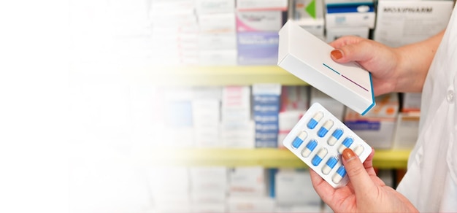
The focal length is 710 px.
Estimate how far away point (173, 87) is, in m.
1.187
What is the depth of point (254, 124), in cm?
119.7
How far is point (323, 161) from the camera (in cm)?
90.8
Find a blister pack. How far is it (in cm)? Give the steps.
Location: (325, 144)
Endpoints: (298, 120), (348, 179)
Span in pixels = √((348 − 298)² + (179 − 120)²) = 77 px
True span ≈ 9.8 cm
Distance from the camera = focal length × true span / span in pixels = 710 × 9.8 / 77 = 90.4 cm
